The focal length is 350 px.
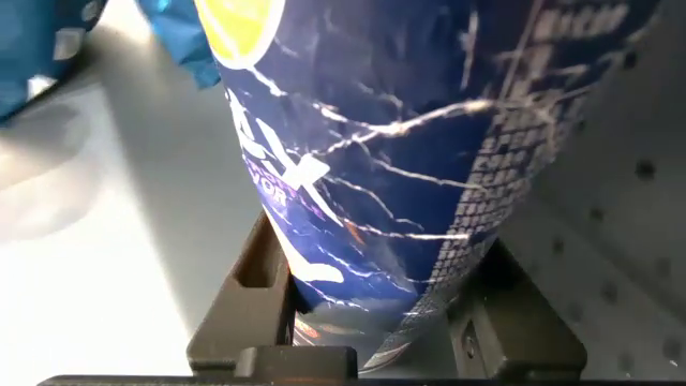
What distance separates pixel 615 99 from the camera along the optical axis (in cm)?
10.4

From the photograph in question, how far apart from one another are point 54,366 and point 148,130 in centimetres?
17.1

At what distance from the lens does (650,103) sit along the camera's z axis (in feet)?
0.32

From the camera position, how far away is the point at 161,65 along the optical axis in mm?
330

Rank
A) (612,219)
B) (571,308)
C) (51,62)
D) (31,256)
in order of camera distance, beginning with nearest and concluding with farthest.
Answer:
(612,219), (571,308), (31,256), (51,62)

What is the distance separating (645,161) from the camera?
10.3 cm

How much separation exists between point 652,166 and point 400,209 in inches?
3.72

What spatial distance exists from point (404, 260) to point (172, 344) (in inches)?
6.53

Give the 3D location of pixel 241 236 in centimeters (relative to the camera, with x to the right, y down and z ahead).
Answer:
(-6.3, 2.9, 22.1)

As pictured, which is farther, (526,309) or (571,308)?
(571,308)

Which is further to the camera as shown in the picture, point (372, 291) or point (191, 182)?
point (191, 182)

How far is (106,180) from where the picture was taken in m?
0.25

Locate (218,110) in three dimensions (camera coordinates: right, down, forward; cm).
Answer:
(-10.3, -6.6, 29.5)

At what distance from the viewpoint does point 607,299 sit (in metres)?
0.13

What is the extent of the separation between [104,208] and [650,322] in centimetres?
28.6

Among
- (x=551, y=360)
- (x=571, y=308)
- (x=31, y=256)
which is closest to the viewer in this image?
(x=551, y=360)

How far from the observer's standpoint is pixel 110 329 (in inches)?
7.24

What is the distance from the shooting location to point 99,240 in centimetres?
21.7

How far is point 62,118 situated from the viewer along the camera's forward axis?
0.927 feet

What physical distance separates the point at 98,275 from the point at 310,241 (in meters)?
0.19

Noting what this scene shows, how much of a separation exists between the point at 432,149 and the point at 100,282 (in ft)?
0.73

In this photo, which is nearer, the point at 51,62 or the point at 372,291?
the point at 372,291

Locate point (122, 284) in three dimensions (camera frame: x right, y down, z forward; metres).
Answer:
(-0.124, 0.053, 0.199)
